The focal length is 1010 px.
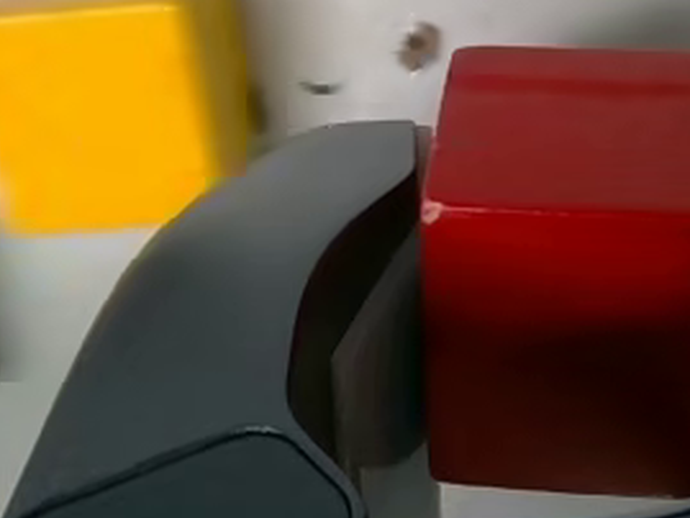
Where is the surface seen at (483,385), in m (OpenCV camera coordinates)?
(0.015, 0.013, 0.104)

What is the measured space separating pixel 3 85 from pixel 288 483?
12.2 centimetres

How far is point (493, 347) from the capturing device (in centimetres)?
10.2

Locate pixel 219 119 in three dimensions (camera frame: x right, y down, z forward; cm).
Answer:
(-2.2, -2.5, 18.2)

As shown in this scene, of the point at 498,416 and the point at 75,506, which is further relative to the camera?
the point at 498,416

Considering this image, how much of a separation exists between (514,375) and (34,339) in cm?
16.5

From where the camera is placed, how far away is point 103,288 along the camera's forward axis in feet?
0.76

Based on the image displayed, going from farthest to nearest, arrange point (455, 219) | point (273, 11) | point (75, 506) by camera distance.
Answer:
point (273, 11), point (455, 219), point (75, 506)

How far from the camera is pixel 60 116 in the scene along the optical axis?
175 mm

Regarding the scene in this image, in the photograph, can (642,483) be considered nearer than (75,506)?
No

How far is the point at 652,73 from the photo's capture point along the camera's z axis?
0.376 ft

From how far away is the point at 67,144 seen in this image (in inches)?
6.98

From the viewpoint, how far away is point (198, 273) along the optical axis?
0.09m

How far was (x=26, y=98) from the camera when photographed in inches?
6.83

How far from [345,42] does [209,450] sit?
0.451 ft

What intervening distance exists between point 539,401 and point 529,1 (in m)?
0.11

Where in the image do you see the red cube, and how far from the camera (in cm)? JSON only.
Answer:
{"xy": [622, 267], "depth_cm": 9.4}

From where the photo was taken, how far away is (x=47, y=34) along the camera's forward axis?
0.17m
